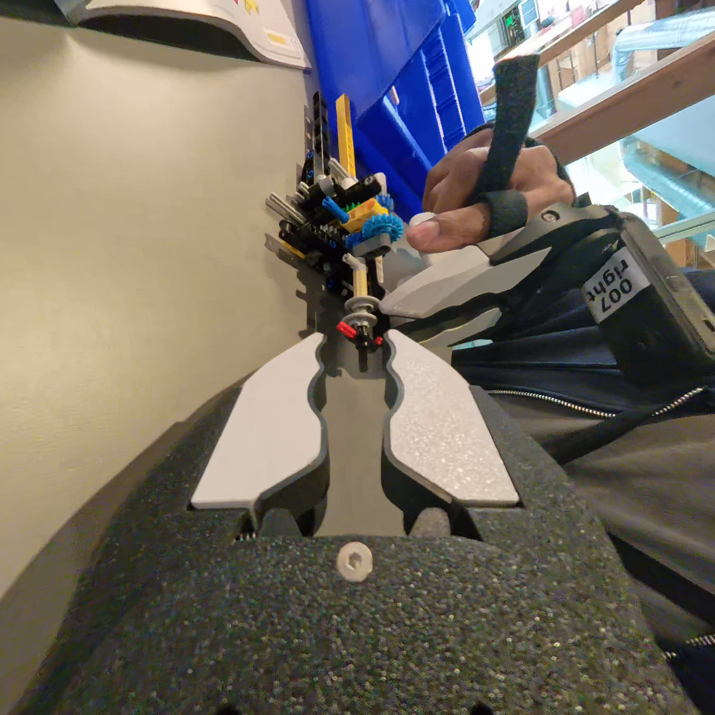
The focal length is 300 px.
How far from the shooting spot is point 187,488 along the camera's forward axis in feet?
0.214

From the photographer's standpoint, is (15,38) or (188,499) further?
(15,38)

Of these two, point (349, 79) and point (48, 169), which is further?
point (349, 79)

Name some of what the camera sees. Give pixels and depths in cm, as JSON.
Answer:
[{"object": "partly built lego assembly", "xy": [340, 232], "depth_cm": 17.3}, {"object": "black axle", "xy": [363, 356], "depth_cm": 16.5}, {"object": "open instruction booklet", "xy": [274, 31], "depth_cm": 21.0}]

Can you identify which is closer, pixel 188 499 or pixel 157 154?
pixel 188 499

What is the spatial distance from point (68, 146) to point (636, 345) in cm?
27.2

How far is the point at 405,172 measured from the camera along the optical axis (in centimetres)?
28.7

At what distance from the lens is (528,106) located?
157 mm

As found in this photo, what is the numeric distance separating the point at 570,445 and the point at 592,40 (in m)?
6.792

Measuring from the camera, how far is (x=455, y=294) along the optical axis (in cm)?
15.1

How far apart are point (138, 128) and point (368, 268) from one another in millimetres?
114

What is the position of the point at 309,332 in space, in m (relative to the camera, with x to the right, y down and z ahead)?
(-0.028, -0.014, 0.175)

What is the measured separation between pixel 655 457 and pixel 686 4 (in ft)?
21.078

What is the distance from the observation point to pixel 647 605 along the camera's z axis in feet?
0.665

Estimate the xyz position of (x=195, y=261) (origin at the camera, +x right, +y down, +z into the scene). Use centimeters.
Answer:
(-6.8, -4.0, 12.6)

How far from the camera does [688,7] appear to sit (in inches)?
138.01

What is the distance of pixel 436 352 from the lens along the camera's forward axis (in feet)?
1.120

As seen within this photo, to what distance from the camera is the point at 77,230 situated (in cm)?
9.5
